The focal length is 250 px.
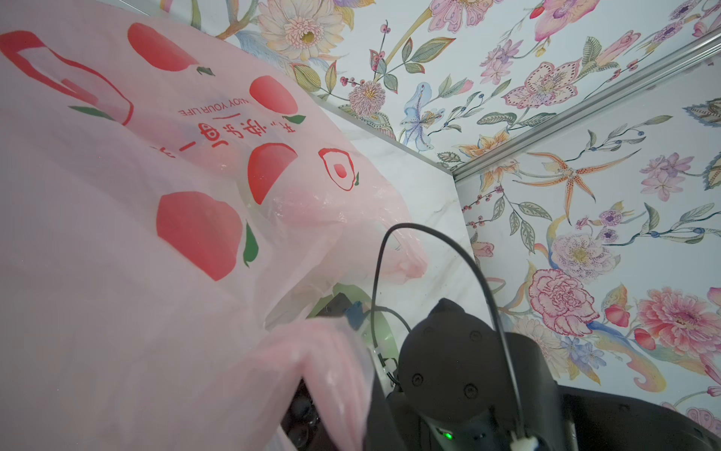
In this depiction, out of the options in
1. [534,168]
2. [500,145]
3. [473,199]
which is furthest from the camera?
[473,199]

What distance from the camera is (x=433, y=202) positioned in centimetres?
68.6

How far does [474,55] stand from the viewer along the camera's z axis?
518mm

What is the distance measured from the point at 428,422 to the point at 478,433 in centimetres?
2.3

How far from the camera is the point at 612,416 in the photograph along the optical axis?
5.68 inches

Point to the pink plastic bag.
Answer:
(136, 234)

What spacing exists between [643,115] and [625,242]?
27.7 cm

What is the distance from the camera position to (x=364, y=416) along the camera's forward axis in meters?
0.064

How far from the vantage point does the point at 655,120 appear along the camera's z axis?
0.569m

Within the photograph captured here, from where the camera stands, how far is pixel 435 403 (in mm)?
127

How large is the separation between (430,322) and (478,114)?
2.182 feet

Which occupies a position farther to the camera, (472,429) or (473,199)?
(473,199)

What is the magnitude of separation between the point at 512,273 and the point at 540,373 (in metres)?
0.724

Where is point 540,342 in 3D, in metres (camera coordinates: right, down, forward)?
(0.483, 0.304, 0.666)

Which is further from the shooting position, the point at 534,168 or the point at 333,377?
the point at 534,168

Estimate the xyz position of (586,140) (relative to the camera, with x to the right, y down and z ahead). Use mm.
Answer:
(596, -191, 656)

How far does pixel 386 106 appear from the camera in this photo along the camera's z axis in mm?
608

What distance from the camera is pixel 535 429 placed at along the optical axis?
0.105m
